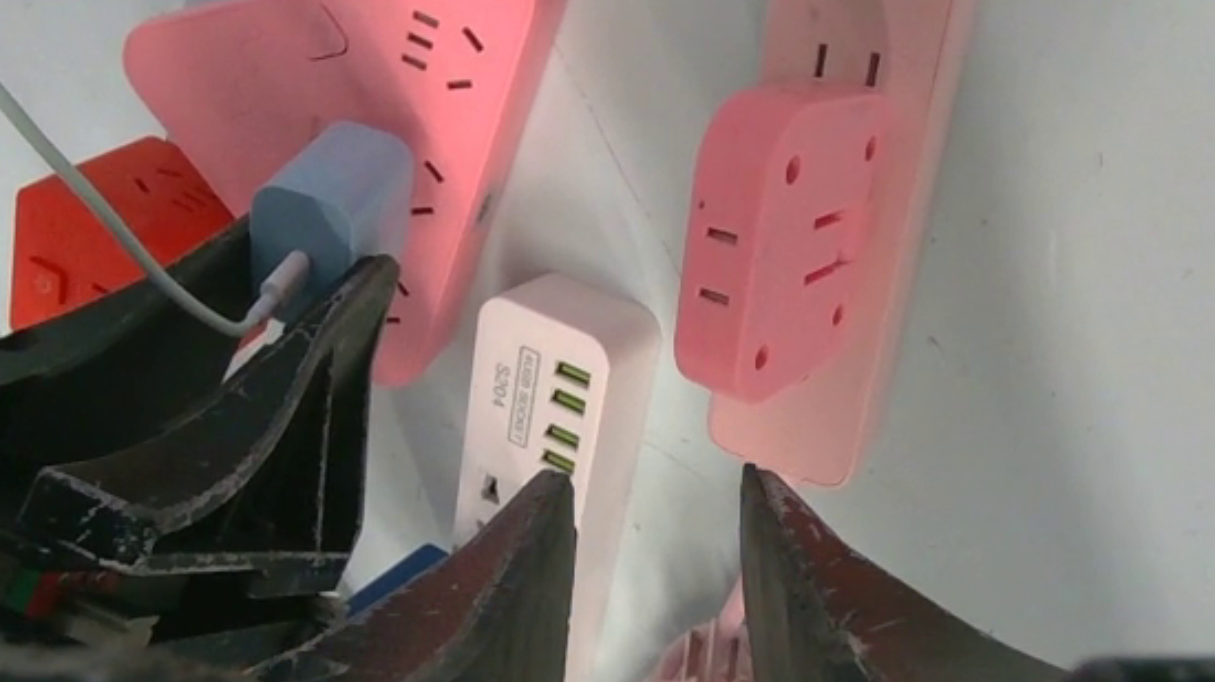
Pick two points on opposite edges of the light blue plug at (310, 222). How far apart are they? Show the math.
Actual size ≈ 5.0 cm
Opposite edges: (253, 257), (412, 162)
Size in pixels = √((412 − 253)² + (257 − 162)²) = 185 px
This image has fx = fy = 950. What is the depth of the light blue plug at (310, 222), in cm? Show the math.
Depth = focal length × actual size / size in pixels = 950 × 5.0 / 185 = 25.7 cm
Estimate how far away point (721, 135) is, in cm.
18.2
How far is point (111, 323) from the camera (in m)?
0.208
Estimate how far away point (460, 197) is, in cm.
28.4
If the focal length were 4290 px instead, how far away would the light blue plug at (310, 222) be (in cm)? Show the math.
Depth = focal length × actual size / size in pixels = 4290 × 5.0 / 185 = 115.9 cm
